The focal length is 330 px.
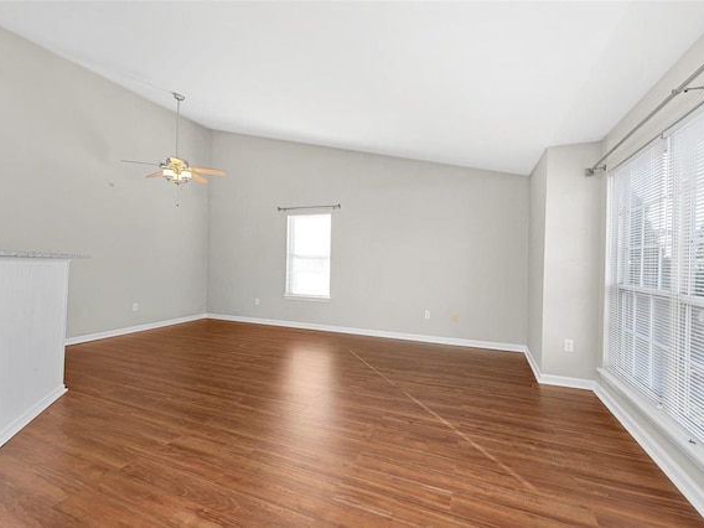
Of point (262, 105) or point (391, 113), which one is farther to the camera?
point (262, 105)

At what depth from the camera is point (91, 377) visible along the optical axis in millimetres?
3186

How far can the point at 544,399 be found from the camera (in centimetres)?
278

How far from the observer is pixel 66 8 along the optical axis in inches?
110

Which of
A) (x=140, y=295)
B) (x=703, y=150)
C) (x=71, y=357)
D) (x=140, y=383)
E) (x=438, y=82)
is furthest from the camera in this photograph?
(x=140, y=295)

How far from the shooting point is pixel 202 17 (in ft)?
7.87

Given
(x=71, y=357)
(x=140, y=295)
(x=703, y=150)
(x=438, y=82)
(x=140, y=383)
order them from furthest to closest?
(x=140, y=295), (x=71, y=357), (x=140, y=383), (x=438, y=82), (x=703, y=150)

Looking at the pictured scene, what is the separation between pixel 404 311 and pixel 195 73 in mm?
3921

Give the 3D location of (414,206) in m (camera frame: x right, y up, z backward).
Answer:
(0.94, 0.86, -4.90)

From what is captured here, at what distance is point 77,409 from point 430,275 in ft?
13.3

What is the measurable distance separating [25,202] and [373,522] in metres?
4.88

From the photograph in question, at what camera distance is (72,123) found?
4.30 metres

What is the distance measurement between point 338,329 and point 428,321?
1.46m

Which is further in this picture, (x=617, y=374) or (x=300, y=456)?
(x=617, y=374)

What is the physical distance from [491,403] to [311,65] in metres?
3.09

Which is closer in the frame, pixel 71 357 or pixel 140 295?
pixel 71 357

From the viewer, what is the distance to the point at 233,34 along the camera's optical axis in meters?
2.49

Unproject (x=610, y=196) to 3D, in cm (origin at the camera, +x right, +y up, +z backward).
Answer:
(219, 57, -274)

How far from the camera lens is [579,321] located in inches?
119

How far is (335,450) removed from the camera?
1.99m

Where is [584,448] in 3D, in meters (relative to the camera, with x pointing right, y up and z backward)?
(1.46, -1.16, -2.04)

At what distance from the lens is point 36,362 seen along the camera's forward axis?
2.42 m

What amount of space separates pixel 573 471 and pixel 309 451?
149cm
